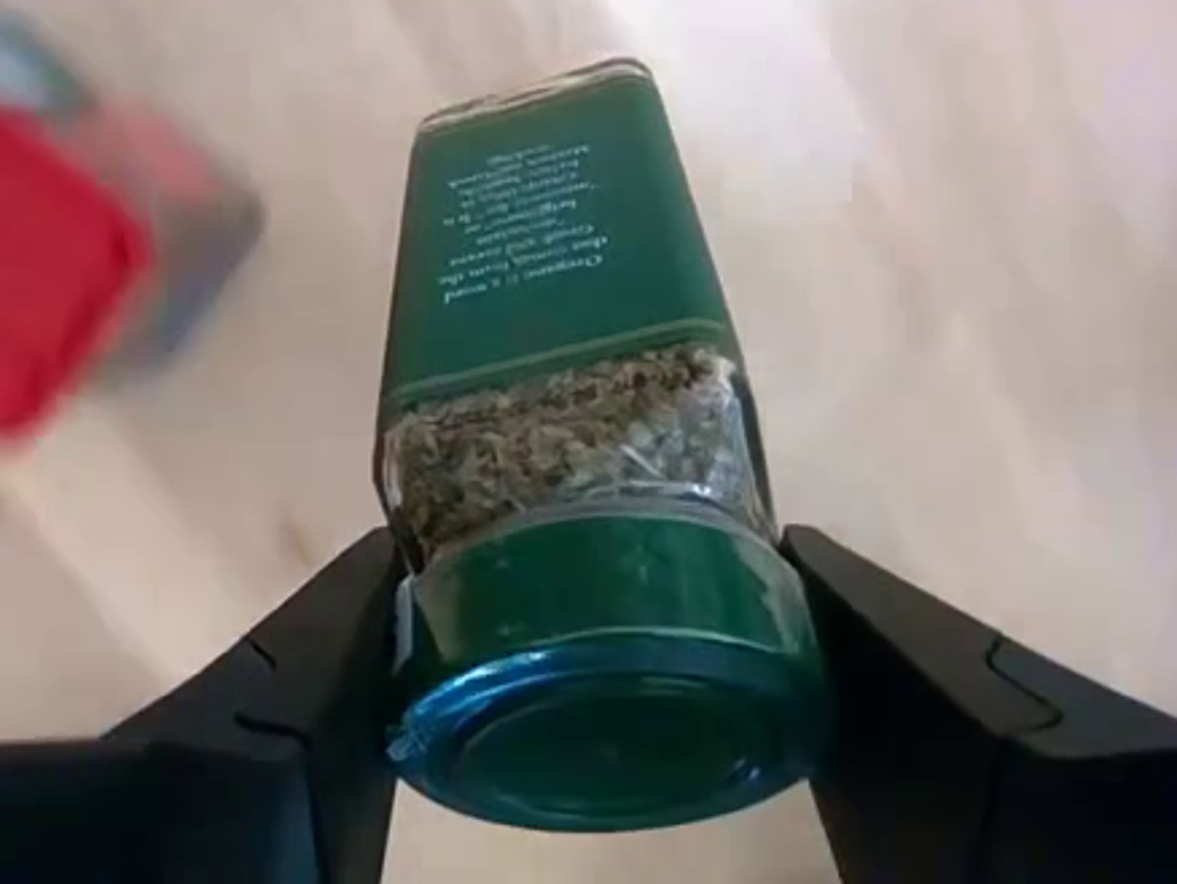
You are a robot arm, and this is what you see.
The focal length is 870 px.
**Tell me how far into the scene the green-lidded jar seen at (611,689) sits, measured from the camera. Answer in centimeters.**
7.0

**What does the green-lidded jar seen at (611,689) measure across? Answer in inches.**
1.5

